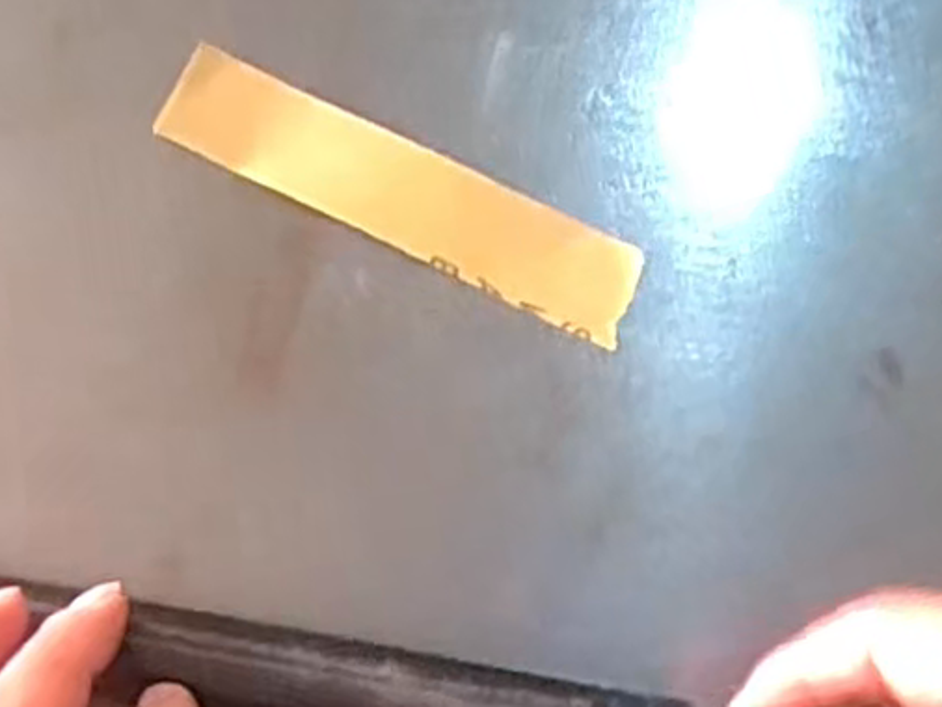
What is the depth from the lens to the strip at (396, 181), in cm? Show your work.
Edges: (172, 87), (630, 305)
Real span parallel to the image plane: about 13.2 cm
Span in pixels = sqrt((630 - 172)^2 + (305 - 87)^2) = 507 px
Focal length: about 1330 px
Distance from the camera = focal length * real span / span in pixels = 1330 * 13.2 / 507 = 34.6 cm
